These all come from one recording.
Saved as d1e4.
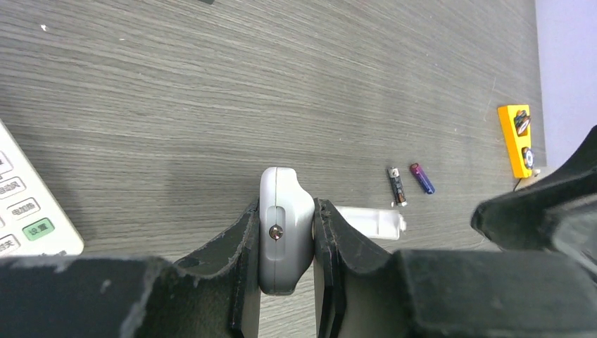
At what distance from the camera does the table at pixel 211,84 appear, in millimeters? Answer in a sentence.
The distance from the camera to the table at pixel 211,84 is 215 millimetres.

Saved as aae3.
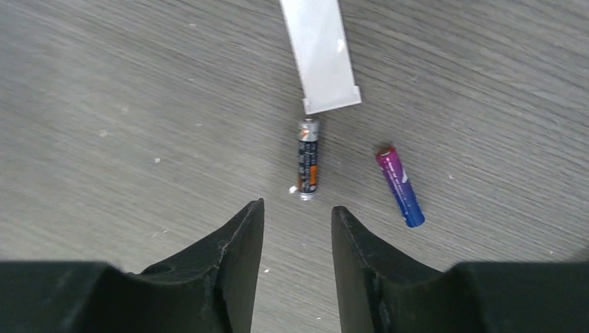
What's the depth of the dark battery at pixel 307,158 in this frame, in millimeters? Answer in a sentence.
The distance from the camera to the dark battery at pixel 307,158 is 164 millimetres.

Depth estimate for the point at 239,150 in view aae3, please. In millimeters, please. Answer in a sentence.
The point at 239,150 in view aae3 lies at roughly 180 millimetres from the camera.

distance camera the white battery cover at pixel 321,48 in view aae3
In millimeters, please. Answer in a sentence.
The depth of the white battery cover at pixel 321,48 in view aae3 is 150 millimetres.

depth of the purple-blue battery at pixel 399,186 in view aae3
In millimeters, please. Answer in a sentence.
Seen from the camera, the purple-blue battery at pixel 399,186 in view aae3 lies at a depth of 160 millimetres.

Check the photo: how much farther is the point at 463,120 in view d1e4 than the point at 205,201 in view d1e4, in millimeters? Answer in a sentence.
Compared with the point at 205,201 in view d1e4, the point at 463,120 in view d1e4 is farther from the lens by 225 millimetres.

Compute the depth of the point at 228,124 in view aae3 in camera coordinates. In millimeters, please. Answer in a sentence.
The point at 228,124 in view aae3 is at a depth of 175 millimetres.

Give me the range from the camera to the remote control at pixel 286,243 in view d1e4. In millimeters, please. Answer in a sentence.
The z-distance from the camera to the remote control at pixel 286,243 in view d1e4 is 111 millimetres.

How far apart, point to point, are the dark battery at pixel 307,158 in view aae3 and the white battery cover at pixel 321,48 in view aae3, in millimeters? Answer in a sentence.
The segment joining the dark battery at pixel 307,158 in view aae3 and the white battery cover at pixel 321,48 in view aae3 has a length of 52 millimetres.

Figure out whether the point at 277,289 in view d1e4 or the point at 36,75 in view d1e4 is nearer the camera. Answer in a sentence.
In the depth comparison of the point at 36,75 in view d1e4 and the point at 277,289 in view d1e4, the closer one is the point at 277,289 in view d1e4.

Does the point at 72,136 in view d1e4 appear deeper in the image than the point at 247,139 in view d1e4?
no

